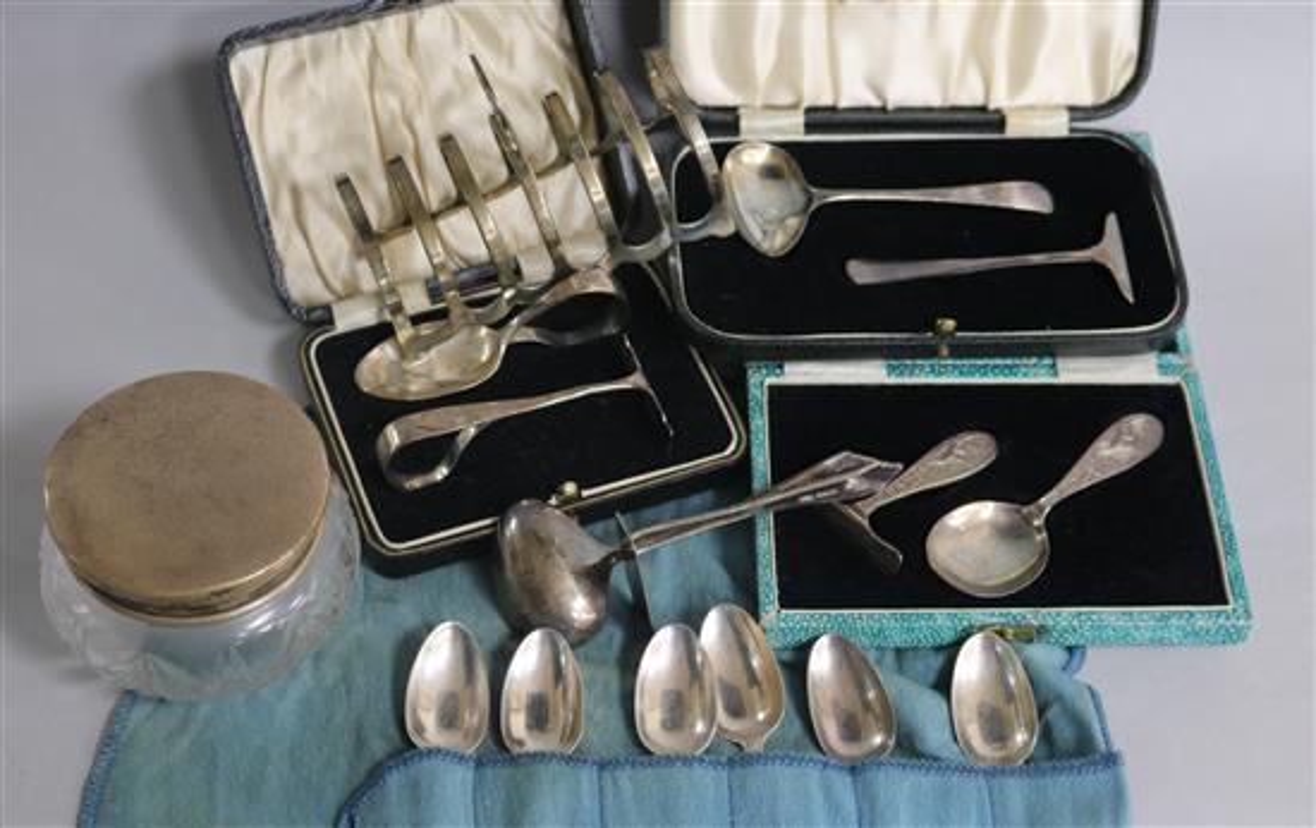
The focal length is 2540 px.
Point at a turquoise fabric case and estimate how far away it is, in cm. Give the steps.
Position in the image: (1003, 611)
Edge pixels: (754, 482), (1233, 534)
Size in the image = √((1233 - 754)² + (534 - 482)²) = 482 px
Actual size ≈ 15.5 cm
Distance from the camera = focal length × actual size / size in the image = 2540 × 15.5 / 482 = 81.7 cm
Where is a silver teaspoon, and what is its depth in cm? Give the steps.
Position in the image: (793, 197)
Edge pixels: (728, 195), (1051, 199)
Size in the image = √((1051 - 728)² + (199 - 195)²) = 323 px
Actual size ≈ 11.5 cm
Distance from the camera = focal length × actual size / size in the image = 2540 × 11.5 / 323 = 90.4 cm
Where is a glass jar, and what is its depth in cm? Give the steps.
Position in the image: (195, 537)
Edge pixels: (173, 374), (214, 695)
Size in the image = √((214 - 173)² + (695 - 374)²) = 324 px
Actual size ≈ 9.5 cm
Distance from the camera = focal length × actual size / size in the image = 2540 × 9.5 / 324 = 74.5 cm
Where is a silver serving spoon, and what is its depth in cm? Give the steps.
Position in the image: (585, 563)
Edge pixels: (503, 587), (896, 467)
Size in the image = √((896 - 503)² + (587 - 467)²) = 411 px
Actual size ≈ 13.3 cm
Distance from the camera = focal length × actual size / size in the image = 2540 × 13.3 / 411 = 82.2 cm
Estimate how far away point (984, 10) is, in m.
0.917
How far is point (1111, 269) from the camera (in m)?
0.887
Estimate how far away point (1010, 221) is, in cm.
90.9
